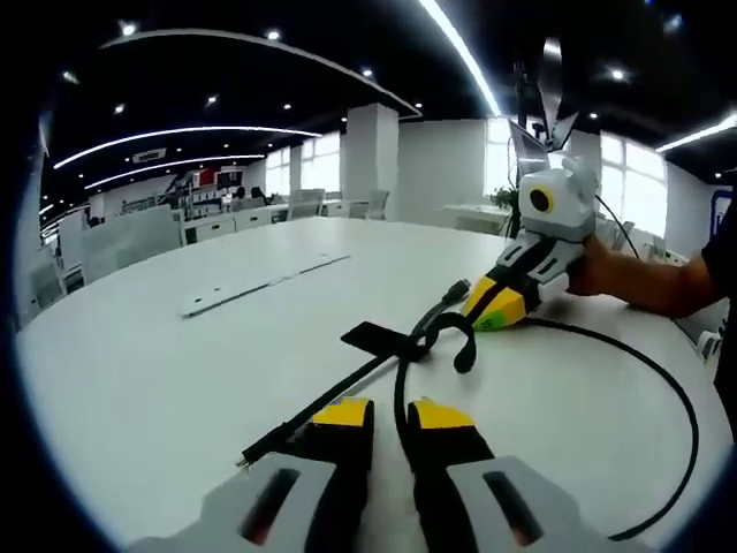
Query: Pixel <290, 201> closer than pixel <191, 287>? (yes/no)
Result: no
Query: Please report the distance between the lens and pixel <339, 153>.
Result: 194.3 in
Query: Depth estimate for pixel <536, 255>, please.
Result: 7.9 in
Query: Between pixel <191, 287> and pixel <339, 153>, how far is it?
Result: 219.7 in
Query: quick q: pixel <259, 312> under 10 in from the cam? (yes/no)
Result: yes
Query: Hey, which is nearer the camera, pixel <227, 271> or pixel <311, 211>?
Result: pixel <227, 271>
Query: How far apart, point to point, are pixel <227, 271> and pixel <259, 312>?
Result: 7.2 in
